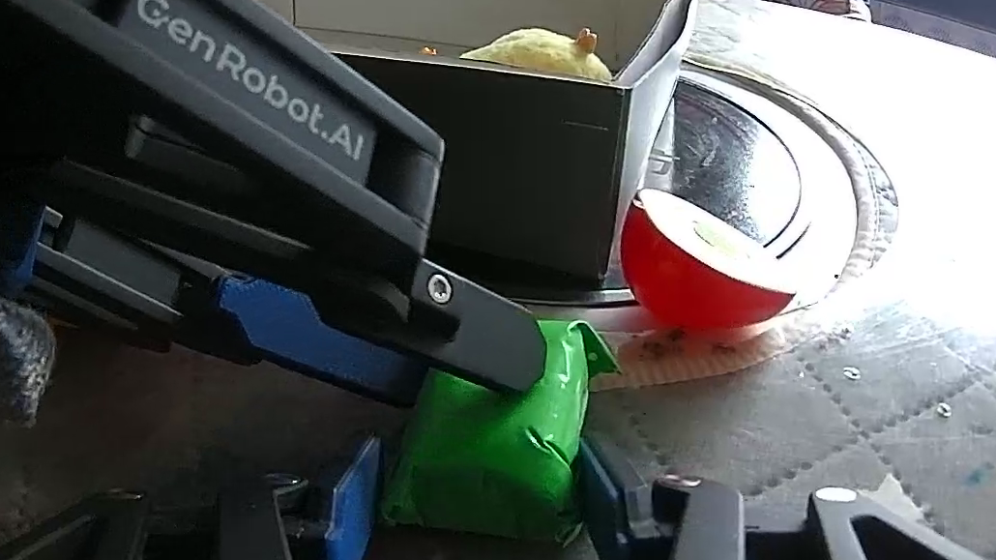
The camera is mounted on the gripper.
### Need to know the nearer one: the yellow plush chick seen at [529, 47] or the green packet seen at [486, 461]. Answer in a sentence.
Looking at the yellow plush chick seen at [529, 47] and the green packet seen at [486, 461], what sits nearer the lens is the green packet.

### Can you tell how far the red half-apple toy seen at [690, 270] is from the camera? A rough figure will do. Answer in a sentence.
The depth of the red half-apple toy seen at [690, 270] is 20 cm.

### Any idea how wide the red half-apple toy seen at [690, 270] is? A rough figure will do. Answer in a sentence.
Measured across, the red half-apple toy seen at [690, 270] comes to 5 cm.

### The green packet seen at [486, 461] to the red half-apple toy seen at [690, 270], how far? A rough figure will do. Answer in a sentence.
The 3D distance between the green packet seen at [486, 461] and the red half-apple toy seen at [690, 270] comes to 10 cm.

